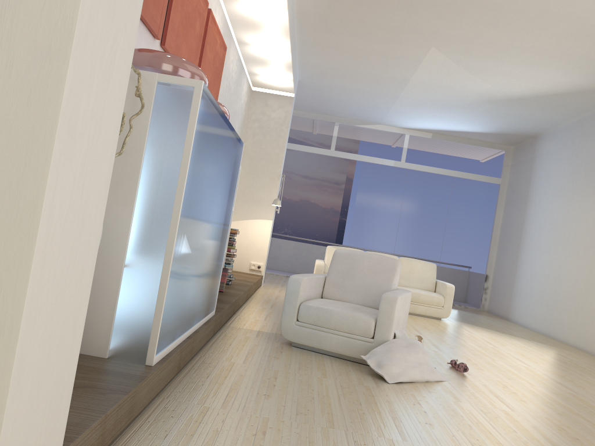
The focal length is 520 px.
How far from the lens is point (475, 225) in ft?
36.3

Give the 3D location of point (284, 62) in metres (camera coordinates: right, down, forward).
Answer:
(-0.18, -2.22, 7.12)

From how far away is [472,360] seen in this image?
4.97 m

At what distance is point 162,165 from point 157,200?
171 millimetres

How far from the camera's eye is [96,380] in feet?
7.01

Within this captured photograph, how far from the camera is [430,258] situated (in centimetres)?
1107

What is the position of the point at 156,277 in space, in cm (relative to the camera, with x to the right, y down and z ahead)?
(-68, 26, 248)

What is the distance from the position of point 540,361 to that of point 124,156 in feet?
16.4

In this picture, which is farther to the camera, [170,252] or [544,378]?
[544,378]

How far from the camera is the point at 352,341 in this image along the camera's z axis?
13.2ft

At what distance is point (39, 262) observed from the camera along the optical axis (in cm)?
117

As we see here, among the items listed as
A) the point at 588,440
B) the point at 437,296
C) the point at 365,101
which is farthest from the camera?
the point at 365,101

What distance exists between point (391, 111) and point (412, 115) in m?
0.41

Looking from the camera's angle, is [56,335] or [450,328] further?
[450,328]

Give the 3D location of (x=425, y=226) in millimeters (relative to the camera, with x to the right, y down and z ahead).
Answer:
(2756, 81, 11084)

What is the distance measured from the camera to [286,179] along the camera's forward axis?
1659 cm

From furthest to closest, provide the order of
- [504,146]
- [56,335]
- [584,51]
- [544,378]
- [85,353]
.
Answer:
[504,146] → [584,51] → [544,378] → [85,353] → [56,335]

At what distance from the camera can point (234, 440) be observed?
2.17 metres

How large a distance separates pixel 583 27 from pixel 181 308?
5.15 meters

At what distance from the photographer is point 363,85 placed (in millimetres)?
8652

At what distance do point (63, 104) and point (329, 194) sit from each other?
659 inches

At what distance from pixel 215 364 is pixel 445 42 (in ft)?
16.5

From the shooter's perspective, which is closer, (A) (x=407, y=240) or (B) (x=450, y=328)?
(B) (x=450, y=328)
